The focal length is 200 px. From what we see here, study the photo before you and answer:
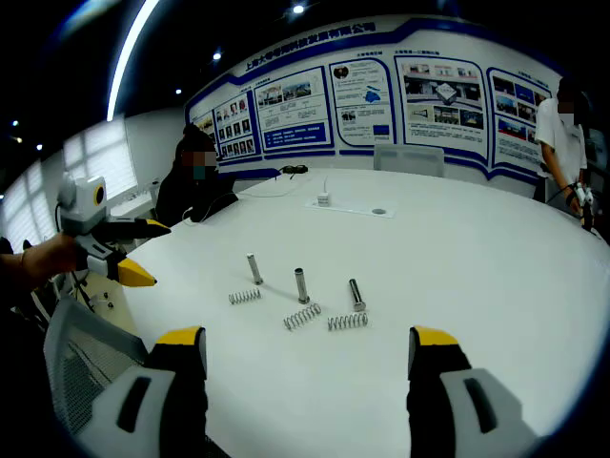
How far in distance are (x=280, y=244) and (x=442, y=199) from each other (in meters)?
0.568

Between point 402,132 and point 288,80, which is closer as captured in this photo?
point 402,132

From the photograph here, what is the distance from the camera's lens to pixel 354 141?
2112mm

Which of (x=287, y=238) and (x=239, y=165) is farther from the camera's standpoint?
(x=239, y=165)

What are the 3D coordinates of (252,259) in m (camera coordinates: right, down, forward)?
(-0.091, 0.037, 0.312)

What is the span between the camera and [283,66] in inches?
76.89

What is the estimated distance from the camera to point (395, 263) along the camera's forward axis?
0.336m

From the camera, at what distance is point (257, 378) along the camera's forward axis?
0.182 metres

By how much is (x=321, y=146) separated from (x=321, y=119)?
352 millimetres

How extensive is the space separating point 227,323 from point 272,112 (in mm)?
2906

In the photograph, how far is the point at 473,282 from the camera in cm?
25.0

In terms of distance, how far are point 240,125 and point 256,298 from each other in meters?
3.342

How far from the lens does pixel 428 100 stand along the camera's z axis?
1.404m

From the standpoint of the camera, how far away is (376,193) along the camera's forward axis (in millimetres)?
687

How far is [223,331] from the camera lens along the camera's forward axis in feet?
0.804

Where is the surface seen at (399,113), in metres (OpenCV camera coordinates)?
(0.951, -1.282, 1.650)

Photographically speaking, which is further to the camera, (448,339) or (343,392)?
(343,392)

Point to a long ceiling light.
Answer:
(127, 48)
